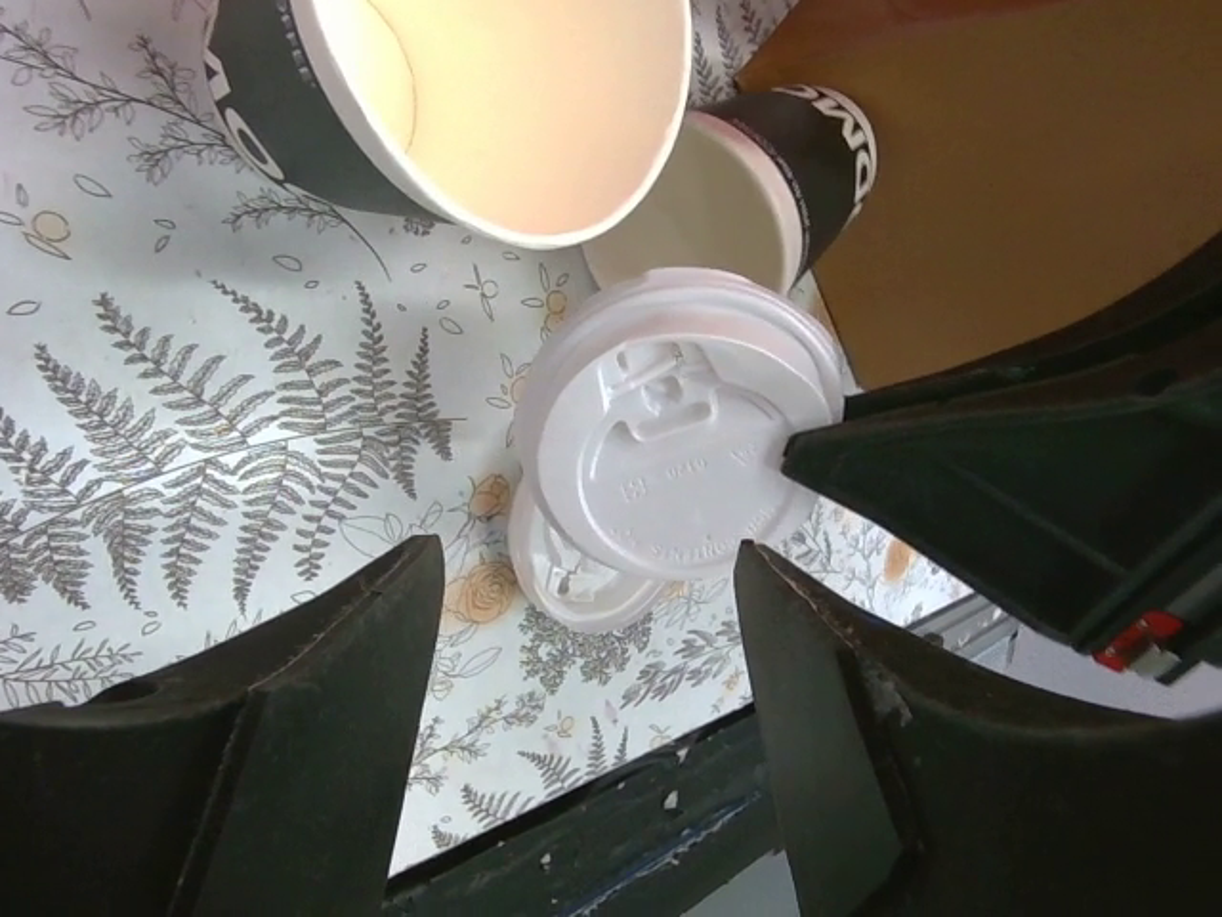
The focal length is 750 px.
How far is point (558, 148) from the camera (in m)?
0.164
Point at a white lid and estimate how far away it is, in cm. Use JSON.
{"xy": [669, 396], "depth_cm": 18.3}
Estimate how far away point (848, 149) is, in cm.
28.5
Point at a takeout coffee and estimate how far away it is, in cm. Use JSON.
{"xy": [510, 119], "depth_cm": 17.9}
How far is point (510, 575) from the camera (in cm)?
31.0
